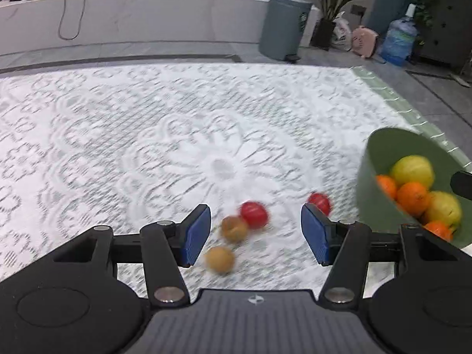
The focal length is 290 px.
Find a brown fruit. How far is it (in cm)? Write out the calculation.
Location: (220, 259)
Edge pixels: (204, 260), (235, 260)
Size in the image = 235 - 204 = 31 px
True size ~ 2.8 cm
Depth = focal length * true size / size in the image = 290 * 2.8 / 31 = 26.2 cm
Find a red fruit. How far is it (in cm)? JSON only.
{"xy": [254, 214], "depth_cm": 29.1}
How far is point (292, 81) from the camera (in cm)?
59.9
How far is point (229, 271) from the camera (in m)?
0.259
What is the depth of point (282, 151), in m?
0.417
